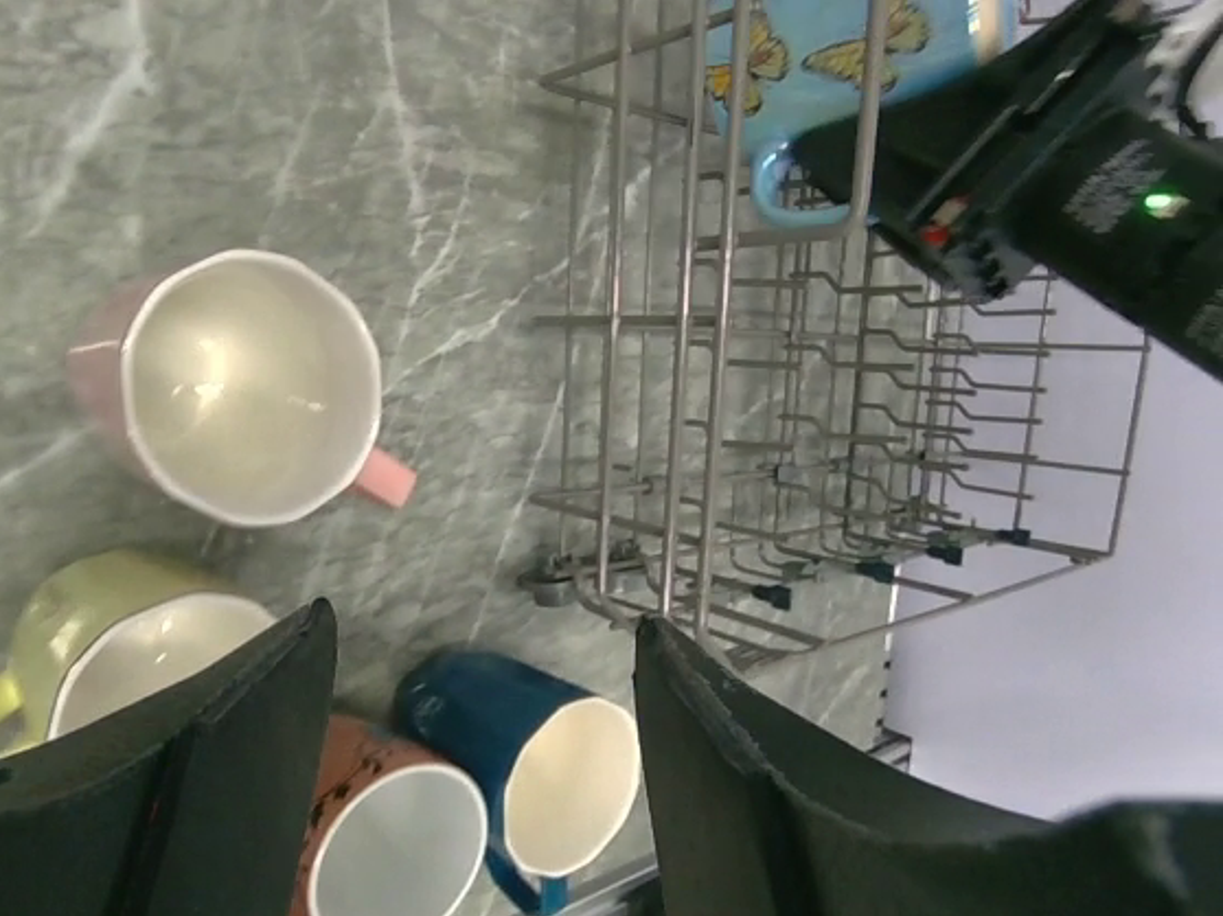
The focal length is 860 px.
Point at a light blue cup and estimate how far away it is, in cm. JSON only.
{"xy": [807, 38], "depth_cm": 34.5}
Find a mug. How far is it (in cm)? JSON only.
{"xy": [549, 750], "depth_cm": 39.1}
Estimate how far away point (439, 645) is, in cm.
46.0
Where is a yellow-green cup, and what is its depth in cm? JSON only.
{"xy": [119, 625], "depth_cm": 24.5}
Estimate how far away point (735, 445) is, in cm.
57.6
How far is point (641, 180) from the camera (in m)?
0.492
